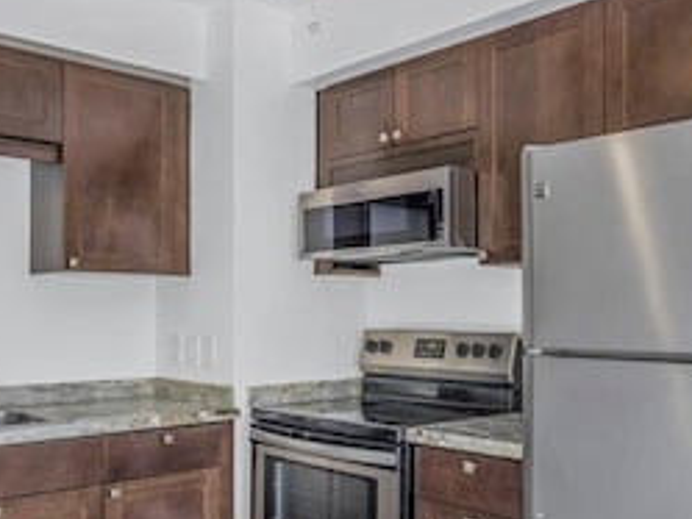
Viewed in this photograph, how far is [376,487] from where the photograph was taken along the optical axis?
106 inches

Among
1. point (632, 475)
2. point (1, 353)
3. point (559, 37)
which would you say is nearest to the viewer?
point (632, 475)

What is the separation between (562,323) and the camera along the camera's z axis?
2052 millimetres

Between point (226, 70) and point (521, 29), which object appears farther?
point (226, 70)

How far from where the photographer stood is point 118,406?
3.31 meters

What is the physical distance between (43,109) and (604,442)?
7.50 ft

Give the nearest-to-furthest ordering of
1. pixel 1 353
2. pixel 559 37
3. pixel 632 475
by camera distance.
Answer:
pixel 632 475, pixel 559 37, pixel 1 353

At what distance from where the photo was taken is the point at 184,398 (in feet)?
11.6

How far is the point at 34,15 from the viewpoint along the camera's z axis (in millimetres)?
3135

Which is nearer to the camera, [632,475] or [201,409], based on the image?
[632,475]

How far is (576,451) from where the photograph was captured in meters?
1.99

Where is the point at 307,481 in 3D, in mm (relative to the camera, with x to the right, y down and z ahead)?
(-138, 795, 2985)

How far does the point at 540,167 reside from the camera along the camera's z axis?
2166 mm

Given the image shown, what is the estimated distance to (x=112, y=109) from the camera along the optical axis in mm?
3377

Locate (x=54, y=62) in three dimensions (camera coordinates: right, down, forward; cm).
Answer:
(-105, -69, 323)

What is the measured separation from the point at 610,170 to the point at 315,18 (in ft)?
6.07

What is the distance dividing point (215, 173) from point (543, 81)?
4.36 feet

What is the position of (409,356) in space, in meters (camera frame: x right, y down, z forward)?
(0.26, 0.41, 3.52)

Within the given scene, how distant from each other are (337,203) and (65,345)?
4.09 feet

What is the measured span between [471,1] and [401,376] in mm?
1456

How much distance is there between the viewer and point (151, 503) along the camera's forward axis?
9.84 feet

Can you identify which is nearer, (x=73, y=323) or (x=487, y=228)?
(x=487, y=228)

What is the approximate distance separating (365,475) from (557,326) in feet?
3.22
